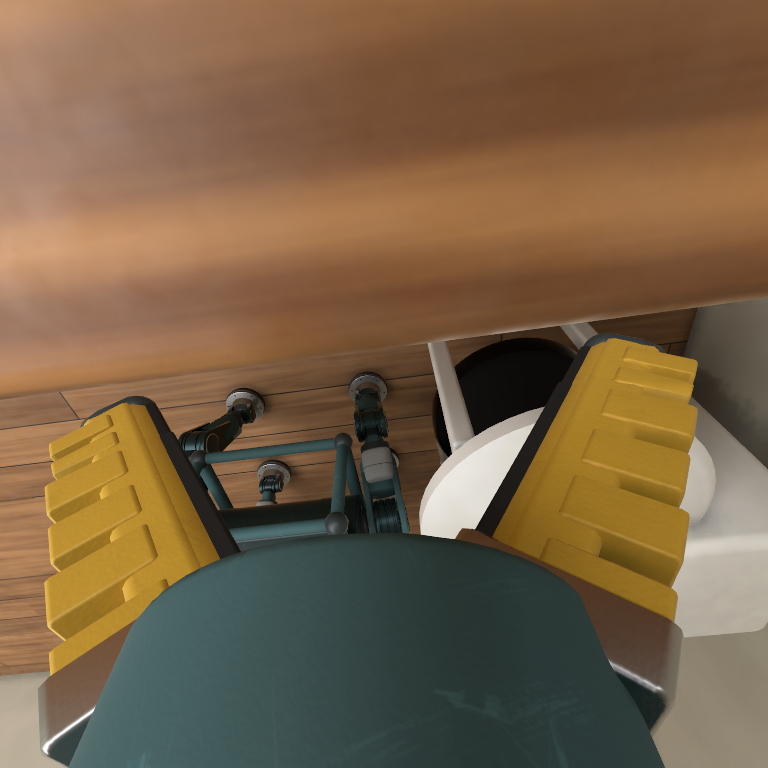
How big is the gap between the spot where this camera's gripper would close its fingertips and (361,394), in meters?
0.893

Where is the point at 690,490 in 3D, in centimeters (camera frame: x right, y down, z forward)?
(43.1, 15.0, 58.8)

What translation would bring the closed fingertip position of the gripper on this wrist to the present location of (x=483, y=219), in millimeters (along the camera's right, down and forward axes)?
(33, -56, 5)

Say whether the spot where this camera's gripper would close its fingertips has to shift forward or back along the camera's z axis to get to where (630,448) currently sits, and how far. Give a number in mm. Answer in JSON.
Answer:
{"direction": "back", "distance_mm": 47}

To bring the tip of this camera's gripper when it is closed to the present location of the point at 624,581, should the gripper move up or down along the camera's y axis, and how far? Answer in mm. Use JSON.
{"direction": "down", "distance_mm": 18}

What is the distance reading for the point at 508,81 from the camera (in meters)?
0.104

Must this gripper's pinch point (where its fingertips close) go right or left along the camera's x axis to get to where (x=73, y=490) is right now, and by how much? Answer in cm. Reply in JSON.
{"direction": "left", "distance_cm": 5.7}

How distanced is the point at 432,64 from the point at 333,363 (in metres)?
0.928

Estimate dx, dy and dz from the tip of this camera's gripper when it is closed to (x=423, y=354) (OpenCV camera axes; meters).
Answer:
(0.099, -0.079, 0.893)

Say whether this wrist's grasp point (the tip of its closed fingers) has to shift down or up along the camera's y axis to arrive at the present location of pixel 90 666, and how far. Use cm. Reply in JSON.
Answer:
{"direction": "down", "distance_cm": 2.8}

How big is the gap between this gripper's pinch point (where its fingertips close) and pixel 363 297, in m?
0.040

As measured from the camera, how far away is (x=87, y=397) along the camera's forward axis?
1059 mm

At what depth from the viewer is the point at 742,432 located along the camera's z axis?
875mm

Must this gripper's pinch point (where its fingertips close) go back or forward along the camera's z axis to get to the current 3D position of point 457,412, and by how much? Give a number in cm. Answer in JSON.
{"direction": "forward", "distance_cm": 53.5}

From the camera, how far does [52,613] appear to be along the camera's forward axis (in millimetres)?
61

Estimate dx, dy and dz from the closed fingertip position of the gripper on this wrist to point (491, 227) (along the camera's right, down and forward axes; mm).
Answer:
(36, -54, 6)

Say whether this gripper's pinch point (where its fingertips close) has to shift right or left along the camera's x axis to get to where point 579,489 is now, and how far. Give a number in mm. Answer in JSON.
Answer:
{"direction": "right", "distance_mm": 35}

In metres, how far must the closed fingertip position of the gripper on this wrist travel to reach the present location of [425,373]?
0.932

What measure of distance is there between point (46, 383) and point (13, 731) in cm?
260.1

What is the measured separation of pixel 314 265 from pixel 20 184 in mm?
81
